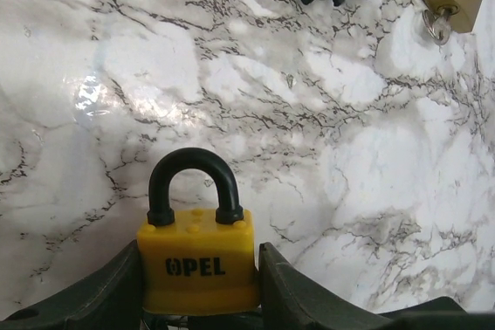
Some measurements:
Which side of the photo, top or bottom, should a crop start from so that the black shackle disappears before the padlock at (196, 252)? top
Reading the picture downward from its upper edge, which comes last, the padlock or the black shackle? the padlock
